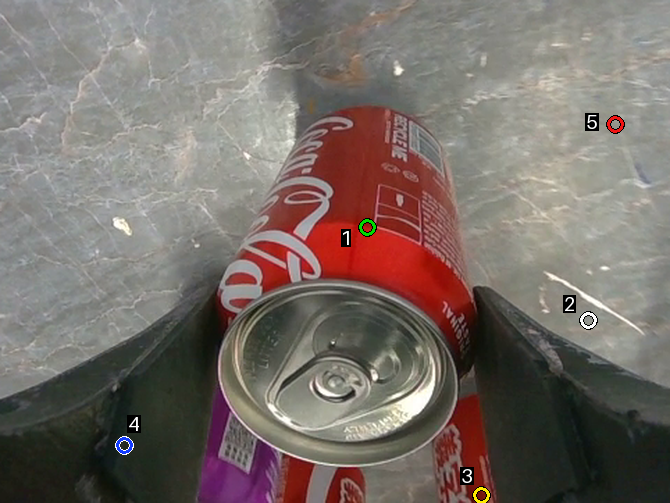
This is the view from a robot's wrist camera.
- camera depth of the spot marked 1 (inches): 4.7
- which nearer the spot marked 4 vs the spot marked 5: spot marked 4
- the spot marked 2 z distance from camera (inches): 10.6
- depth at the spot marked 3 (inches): 9.7
